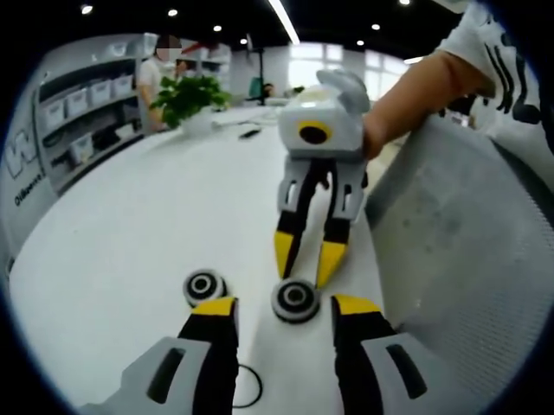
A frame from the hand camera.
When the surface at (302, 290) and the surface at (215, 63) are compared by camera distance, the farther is the surface at (215, 63).
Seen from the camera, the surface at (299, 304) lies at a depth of 5 inches.
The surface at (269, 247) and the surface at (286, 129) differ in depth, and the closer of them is the surface at (286, 129).
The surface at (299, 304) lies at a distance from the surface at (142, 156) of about 31 inches.
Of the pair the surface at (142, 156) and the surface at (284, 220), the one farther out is the surface at (142, 156).
